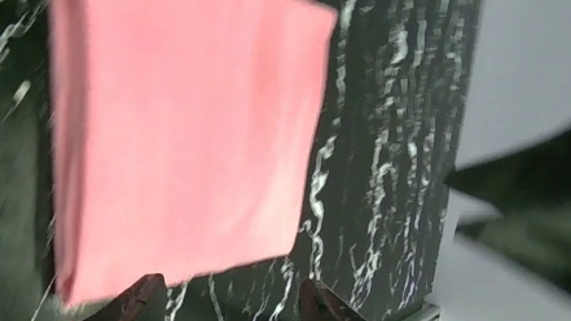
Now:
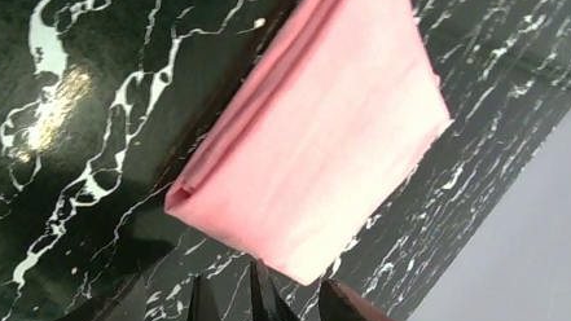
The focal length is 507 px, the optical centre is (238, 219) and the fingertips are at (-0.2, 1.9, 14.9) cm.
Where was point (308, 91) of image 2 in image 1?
[121, 115]
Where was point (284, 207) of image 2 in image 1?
[189, 219]
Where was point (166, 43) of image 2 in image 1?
out of view
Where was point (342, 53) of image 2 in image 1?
[134, 53]
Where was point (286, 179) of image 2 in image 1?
[170, 197]
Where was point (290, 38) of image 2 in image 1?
[64, 80]
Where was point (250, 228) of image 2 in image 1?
[167, 259]
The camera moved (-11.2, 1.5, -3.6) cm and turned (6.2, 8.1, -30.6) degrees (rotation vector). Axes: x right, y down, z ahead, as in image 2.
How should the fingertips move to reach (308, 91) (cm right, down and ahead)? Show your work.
Match in image 1: (121, 115)
Lens distortion: small
Without the rotation = (121, 115) rotated by (-6.2, -8.1, 30.6) degrees = (107, 102)
Shift in x = 107 - 308 = -201 px
Pixels from centre = 107 - 238 = -131 px
Depth = (focal length * move right - pixels from centre * move ahead) / shift = (507 * (-11.2) - (-131) * (-3.6)) / (-201) = (-5678.4 - 471.6) / (-201) = -6150 / (-201) = 30.6 cm
Right of the camera = (x - centre x) * depth / focal length = (308 - 238) * 30.6 / 507 = 4.2 cm
Down from the camera = (y - centre y) * depth / focal length = (91 - 219) * 30.6 / 507 = -7.7 cm
From the fingertips = (right, down, depth) - fingertips = (4.2, -7.7, 30.6) - (-0.2, 1.9, 14.9) = (4.4, -9.6, 15.7) cm
Between the fingers? no
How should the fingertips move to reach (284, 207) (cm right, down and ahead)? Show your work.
Match in image 1: (189, 219)
Lens distortion: small
Without the rotation = (189, 219) rotated by (-6.2, -8.1, 30.6) degrees = (111, 227)
Shift in x = 111 - 284 = -173 px
Pixels from centre = 111 - 238 = -127 px
Depth = (focal length * move right - pixels from centre * move ahead) / shift = (507 * (-11.2) - (-127) * (-3.6)) / (-173) = (-5678.4 - 457.2) / (-173) = -6135.6 / (-173) = 35.5 cm
Right of the camera = (x - centre x) * depth / focal length = (284 - 238) * 35.5 / 507 = 3.2 cm
Down from the camera = (y - centre y) * depth / focal length = (207 - 219) * 35.5 / 507 = -0.8 cm
From the fingertips = (right, down, depth) - fingertips = (3.2, -0.8, 35.5) - (-0.2, 1.9, 14.9) = (3.4, -2.7, 20.6) cm
Between the fingers? no
